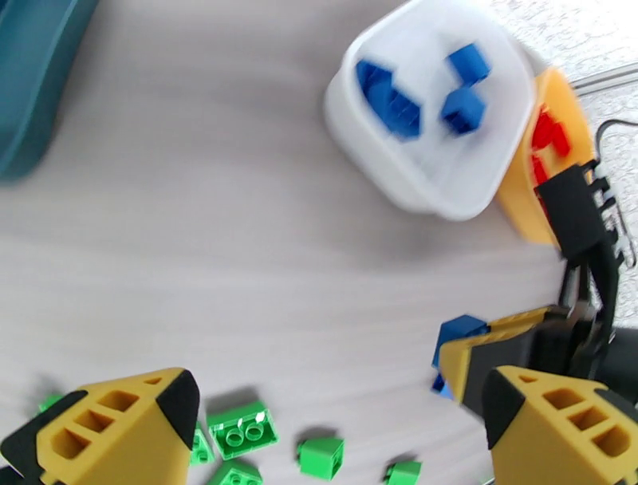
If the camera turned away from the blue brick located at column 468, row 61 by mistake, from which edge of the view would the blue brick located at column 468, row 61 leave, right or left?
Right.

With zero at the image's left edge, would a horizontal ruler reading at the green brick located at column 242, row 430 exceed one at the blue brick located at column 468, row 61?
No.

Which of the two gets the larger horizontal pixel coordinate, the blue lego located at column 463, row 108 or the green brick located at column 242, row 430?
The blue lego.

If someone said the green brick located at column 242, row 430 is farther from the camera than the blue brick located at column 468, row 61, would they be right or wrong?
Wrong.

